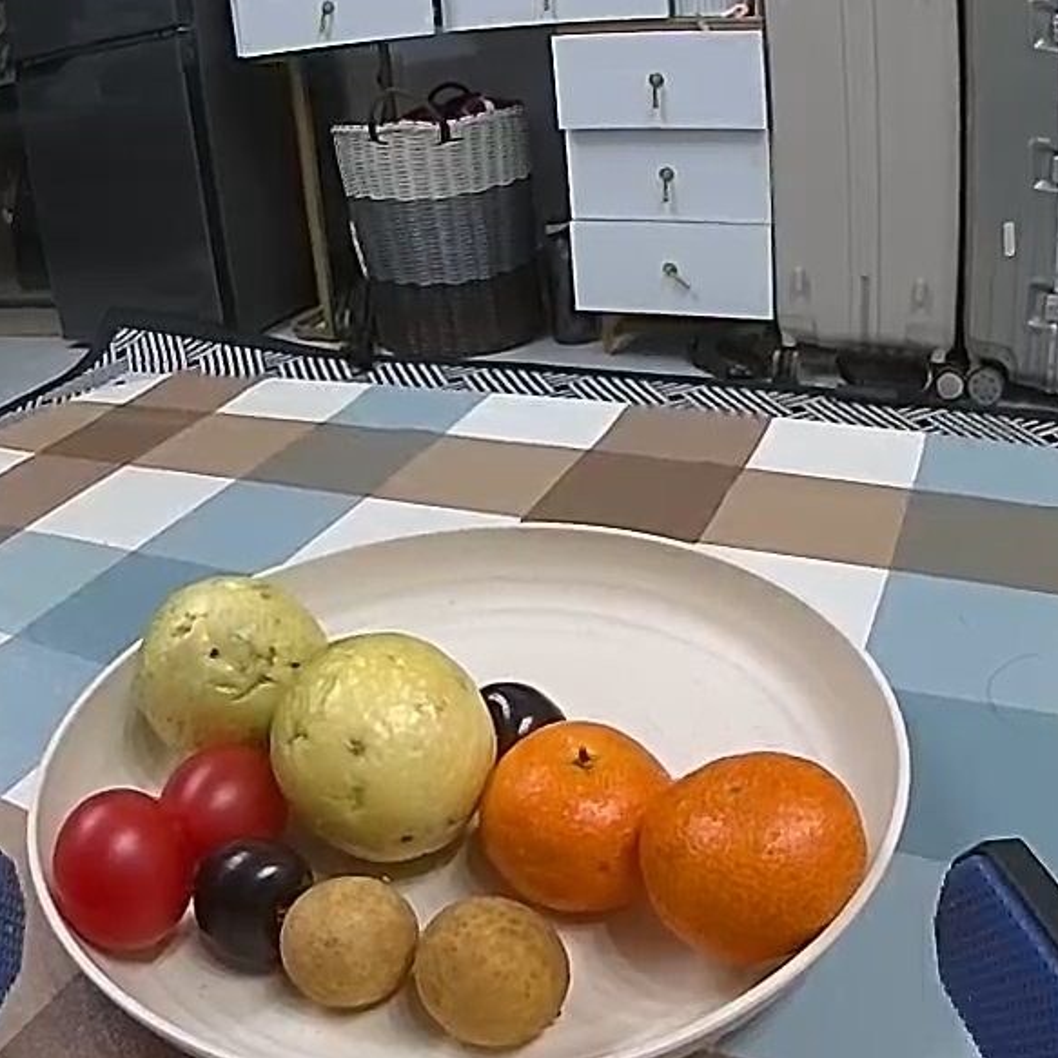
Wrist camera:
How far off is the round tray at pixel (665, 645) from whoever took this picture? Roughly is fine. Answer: The depth is 32 cm.
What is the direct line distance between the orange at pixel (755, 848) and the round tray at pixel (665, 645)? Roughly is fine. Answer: I'd say 12 cm.
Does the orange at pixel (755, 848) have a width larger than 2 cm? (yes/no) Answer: yes
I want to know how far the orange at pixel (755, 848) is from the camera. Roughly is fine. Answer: I'd say 19 cm.
